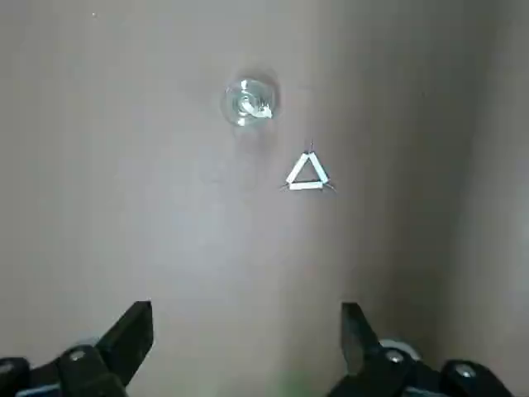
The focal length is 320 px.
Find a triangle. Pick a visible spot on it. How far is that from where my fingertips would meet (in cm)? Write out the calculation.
Where the fingertips would meet: pixel (248, 307), depth: about 15.6 cm
Triangle: pixel (311, 156), depth: about 54.1 cm
Forward = object depth - fingertip depth = 54.1 - 15.6 = 38.5 cm
Right of the fingertips: about 8.5 cm
Down from the fingertips: about -12.9 cm
Total distance = sqrt(forward^2 + right^2 + down^2) = sqrt(38.5^2 + 8.5^2 + (-12.9)^2) = 41.5 cm
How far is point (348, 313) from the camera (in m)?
0.129
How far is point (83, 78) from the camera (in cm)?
52.3
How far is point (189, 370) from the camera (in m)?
0.653
